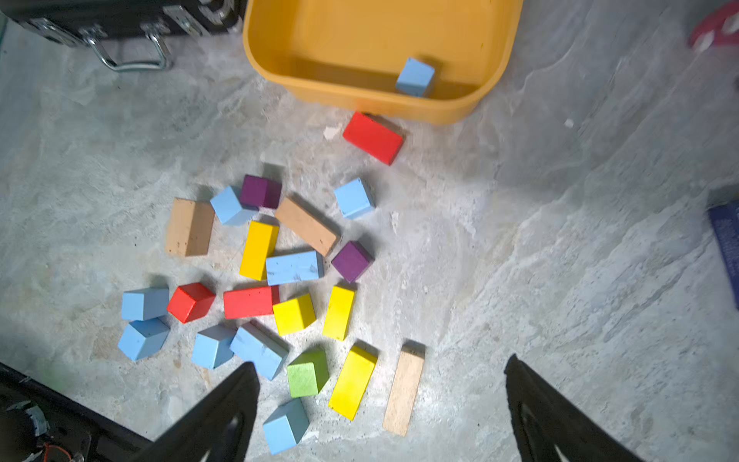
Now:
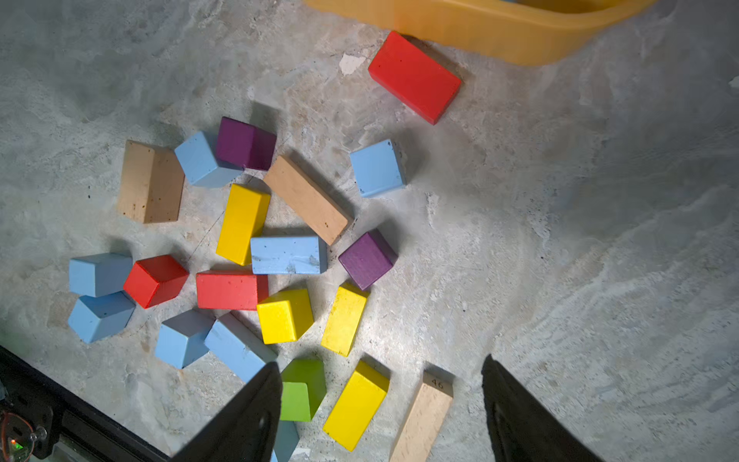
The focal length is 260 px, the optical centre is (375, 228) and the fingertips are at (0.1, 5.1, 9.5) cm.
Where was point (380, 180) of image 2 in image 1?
[355, 204]
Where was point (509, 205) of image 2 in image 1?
[446, 213]
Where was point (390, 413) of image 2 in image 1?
[380, 386]
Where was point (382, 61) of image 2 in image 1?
[350, 129]
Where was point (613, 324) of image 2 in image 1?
[528, 287]
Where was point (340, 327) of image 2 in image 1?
[336, 318]
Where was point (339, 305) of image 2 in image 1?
[334, 301]
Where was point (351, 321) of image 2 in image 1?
[344, 312]
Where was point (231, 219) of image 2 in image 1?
[250, 247]
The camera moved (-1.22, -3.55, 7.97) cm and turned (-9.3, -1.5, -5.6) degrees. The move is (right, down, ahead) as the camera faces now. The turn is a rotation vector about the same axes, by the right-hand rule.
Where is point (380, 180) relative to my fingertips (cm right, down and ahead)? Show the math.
Match in image 1: (355, 204)
Lens distortion: small
Corrected for the turn = (355, 204) rotated by (9.3, 1.5, 5.6) degrees = (366, 159)
Shift in y = 159 − 180 = -21 px
Pixels from centre = 159 − 228 = -69 px
Depth = (focal length × move down − pixels from centre × move ahead) ÷ shift = (260 × (-3.55) − (-69) × 7.97) ÷ (-21) = (-923 − (-549.93)) ÷ (-21) = -373.07 ÷ (-21) = 17.8 cm
Right of the camera ≈ 0.4 cm
Down from the camera ≈ -3.0 cm
From the fingertips = (right, down, depth) − fingertips = (0.4, -3.0, 17.8) − (0.1, 5.1, 9.5) = (0.3, -8.1, 8.3) cm
Between the fingers? no
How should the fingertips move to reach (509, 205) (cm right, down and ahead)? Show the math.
Match in image 1: (446, 213)
Lens distortion: small
Corrected for the turn = (446, 213) rotated by (9.3, 1.5, 5.6) degrees = (458, 177)
Shift in x = 458 − 509 = -51 px
Pixels from centre = 458 − 375 = 83 px
Depth = (focal length × move right − pixels from centre × move ahead) ÷ shift = (260 × (-1.22) − 83 × 7.97) ÷ (-51) = (-317.2 − 661.51) ÷ (-51) = -978.71 ÷ (-51) = 19.2 cm
Right of the camera = (x − centre x) × depth ÷ focal length = (509 − 375) × 19.2 ÷ 260 = 9.9 cm
Down from the camera = (y − centre y) × depth ÷ focal length = (205 − 228) × 19.2 ÷ 260 = -1.7 cm
From the fingertips = (right, down, depth) − fingertips = (9.9, -1.7, 19.2) − (0.1, 5.1, 9.5) = (9.8, -6.8, 9.7) cm
Between the fingers? no
